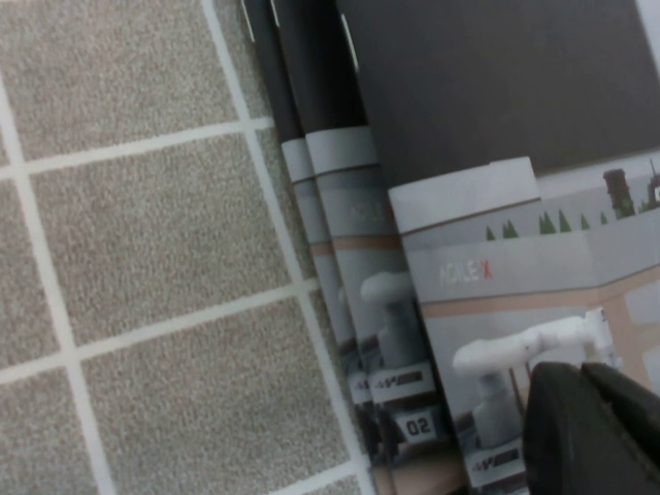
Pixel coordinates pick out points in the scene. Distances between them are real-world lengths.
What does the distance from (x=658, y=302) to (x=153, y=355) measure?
0.307 feet

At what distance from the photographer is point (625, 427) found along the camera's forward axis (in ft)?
0.286

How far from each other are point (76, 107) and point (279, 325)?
0.048 m

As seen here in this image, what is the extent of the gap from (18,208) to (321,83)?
0.173 feet

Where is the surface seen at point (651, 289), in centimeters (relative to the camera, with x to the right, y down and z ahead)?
(6.2, 0.6, 12.0)

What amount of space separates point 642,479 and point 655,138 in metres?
0.081

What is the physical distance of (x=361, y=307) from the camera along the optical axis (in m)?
0.104

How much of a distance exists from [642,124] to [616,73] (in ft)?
0.039

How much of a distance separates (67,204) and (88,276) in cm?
1.2

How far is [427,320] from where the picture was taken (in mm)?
105

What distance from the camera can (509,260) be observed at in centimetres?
10.9

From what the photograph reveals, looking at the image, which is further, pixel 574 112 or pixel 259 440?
pixel 574 112

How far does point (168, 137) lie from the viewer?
4.13 inches

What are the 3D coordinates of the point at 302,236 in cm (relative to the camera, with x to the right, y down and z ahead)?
(-0.4, -0.3, 10.8)

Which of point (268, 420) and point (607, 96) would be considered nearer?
point (268, 420)

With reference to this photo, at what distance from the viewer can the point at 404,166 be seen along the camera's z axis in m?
0.108

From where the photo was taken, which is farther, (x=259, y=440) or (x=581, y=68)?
(x=581, y=68)

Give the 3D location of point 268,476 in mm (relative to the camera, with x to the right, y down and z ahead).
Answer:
(-9, 34, 97)

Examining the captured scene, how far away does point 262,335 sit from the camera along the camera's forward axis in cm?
10.1

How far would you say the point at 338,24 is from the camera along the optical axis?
0.111 m

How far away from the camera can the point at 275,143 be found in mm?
111
